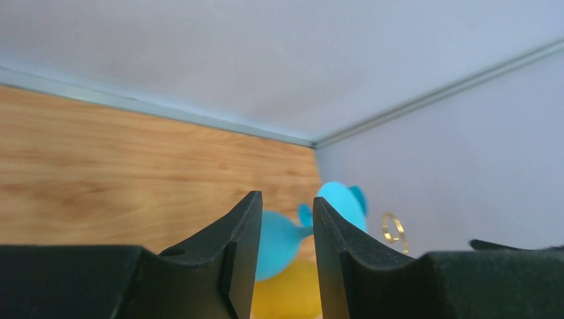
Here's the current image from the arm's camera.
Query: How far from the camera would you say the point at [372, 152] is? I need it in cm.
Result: 89.8
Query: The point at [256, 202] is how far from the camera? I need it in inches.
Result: 5.0
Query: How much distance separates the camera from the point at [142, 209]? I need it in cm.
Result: 44.8
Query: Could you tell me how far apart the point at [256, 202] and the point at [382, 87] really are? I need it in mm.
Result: 663
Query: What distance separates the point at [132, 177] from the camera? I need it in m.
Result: 0.451
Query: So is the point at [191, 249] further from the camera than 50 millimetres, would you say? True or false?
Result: true
